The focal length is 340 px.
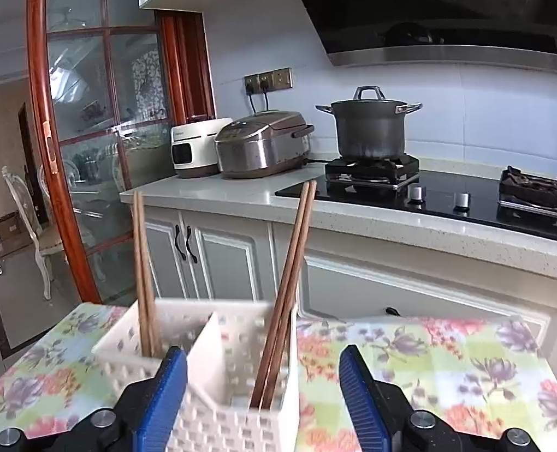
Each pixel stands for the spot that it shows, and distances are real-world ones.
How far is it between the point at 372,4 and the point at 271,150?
58.5cm

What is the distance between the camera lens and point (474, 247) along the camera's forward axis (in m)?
0.500

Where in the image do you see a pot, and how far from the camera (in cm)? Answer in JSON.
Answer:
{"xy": [370, 127], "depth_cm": 80.6}

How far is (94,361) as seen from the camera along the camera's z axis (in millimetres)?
416

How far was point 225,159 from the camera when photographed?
3.695 ft

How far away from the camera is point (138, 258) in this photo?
0.937 feet

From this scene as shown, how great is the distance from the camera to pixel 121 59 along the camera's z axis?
132.2cm

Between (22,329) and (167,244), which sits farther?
(22,329)

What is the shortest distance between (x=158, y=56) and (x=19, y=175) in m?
4.726

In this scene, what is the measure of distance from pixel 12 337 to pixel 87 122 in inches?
63.49

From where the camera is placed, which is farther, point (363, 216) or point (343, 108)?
point (343, 108)

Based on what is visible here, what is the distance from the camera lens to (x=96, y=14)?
1163 mm

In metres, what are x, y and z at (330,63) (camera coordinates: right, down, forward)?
(0.200, -0.623, 1.169)

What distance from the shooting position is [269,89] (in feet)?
4.531

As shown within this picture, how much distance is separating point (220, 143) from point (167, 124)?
2.150ft

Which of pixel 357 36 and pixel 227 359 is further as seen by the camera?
pixel 357 36

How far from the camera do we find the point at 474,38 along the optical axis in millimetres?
728

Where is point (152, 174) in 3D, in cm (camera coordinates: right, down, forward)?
(-61.6, -26.6, 157.2)
